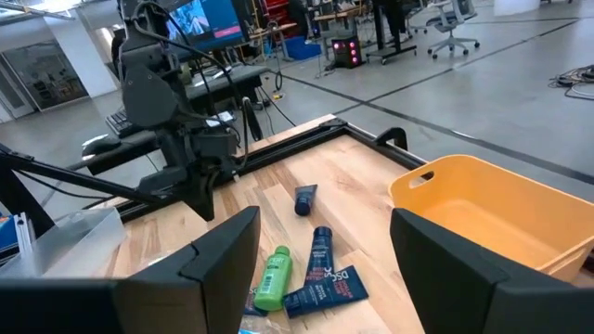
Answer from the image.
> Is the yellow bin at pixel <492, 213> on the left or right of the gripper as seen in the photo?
Right for the yellow bin at pixel <492, 213>.
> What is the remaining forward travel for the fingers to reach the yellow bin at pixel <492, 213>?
About 0.284 m along the axis.
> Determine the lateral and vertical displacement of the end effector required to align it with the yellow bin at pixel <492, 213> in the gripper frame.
Move 0.268 m to the right and 0.156 m down.
